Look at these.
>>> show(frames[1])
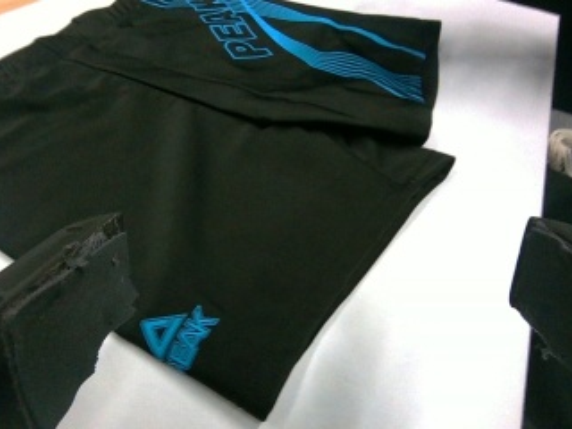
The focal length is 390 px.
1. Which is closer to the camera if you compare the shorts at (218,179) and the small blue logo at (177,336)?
The small blue logo
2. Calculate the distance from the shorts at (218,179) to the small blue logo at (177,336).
4.0 inches
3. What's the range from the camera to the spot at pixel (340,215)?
8.8 inches
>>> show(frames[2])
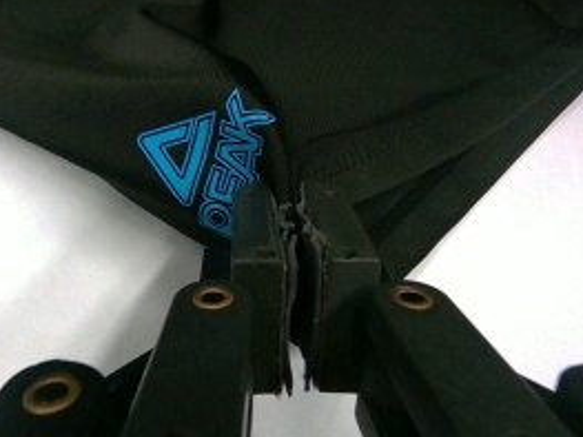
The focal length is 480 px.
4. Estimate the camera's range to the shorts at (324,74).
5.9 inches
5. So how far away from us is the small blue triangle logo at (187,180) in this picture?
4.6 inches
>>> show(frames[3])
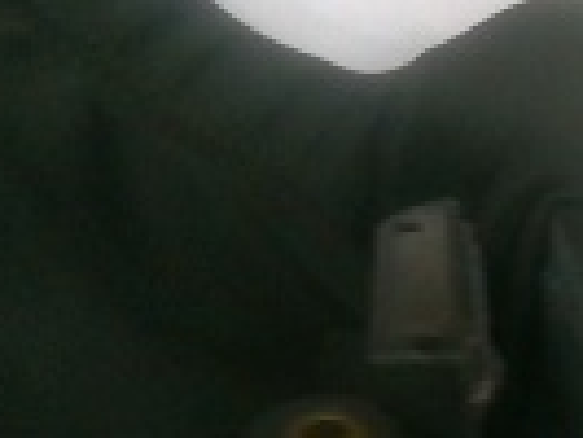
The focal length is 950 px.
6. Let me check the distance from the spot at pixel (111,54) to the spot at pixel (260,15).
1.2 inches
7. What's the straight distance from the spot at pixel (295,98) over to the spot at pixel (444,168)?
1.1 inches
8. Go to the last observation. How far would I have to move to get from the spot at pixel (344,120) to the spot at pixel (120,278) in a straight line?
1.6 inches
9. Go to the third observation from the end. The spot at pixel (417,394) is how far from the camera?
6.6 inches
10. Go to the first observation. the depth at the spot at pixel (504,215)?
9.5 inches
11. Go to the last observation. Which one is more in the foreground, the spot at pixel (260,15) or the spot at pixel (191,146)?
The spot at pixel (191,146)
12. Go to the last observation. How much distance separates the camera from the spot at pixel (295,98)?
5.8 inches
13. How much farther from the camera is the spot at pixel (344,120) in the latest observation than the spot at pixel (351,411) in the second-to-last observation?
0.8 inches
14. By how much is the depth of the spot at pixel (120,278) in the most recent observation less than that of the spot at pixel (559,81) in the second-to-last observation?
1.1 inches
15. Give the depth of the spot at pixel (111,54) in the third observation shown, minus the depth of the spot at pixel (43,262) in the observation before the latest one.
1.1 inches
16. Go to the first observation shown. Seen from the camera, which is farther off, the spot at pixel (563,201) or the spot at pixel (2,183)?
The spot at pixel (563,201)
